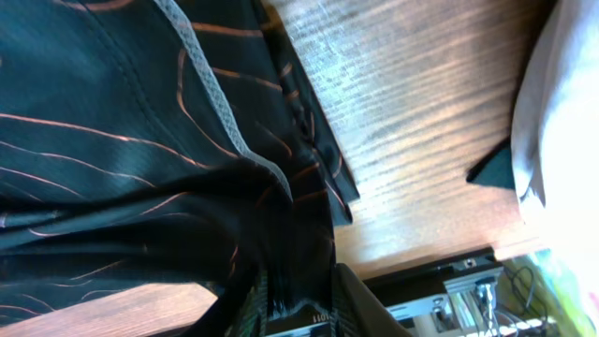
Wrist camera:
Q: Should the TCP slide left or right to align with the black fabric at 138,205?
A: left
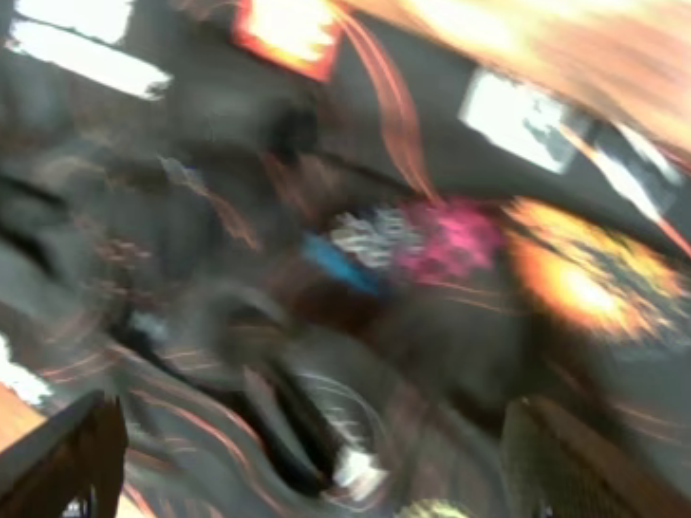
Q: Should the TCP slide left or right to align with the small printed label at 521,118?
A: right
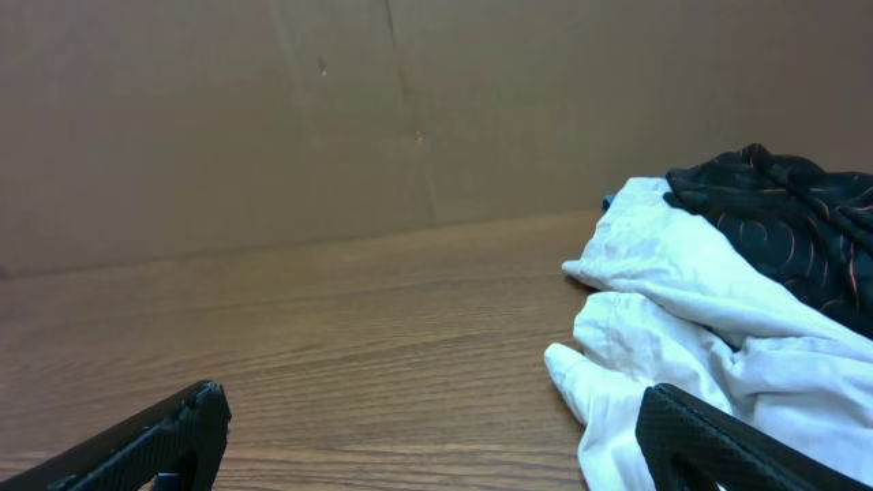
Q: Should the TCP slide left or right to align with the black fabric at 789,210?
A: right
